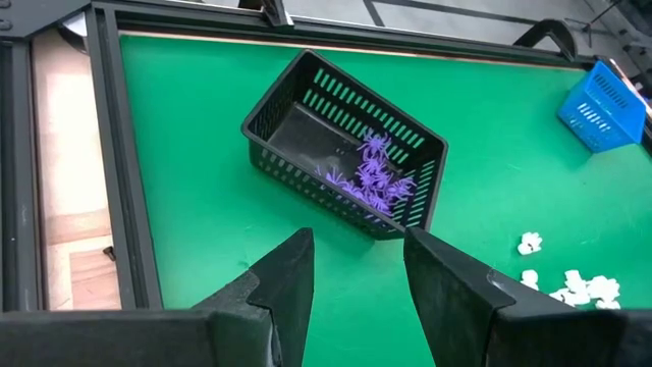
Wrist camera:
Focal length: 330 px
[request] how much distance between gripper fingers and the black bin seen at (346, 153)
Don't use digits.
[reply] Twenty-one centimetres.
